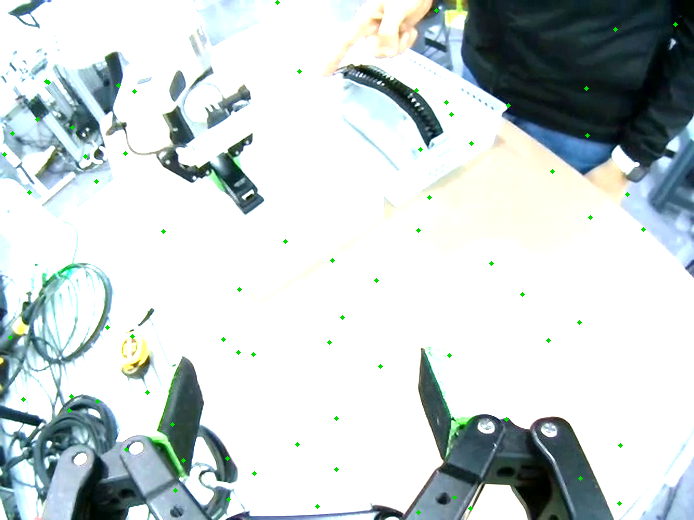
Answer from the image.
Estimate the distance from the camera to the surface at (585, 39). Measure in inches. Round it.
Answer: 14 inches.
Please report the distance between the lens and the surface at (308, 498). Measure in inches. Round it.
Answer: 15 inches.
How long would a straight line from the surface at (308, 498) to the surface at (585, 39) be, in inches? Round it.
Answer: 25 inches.
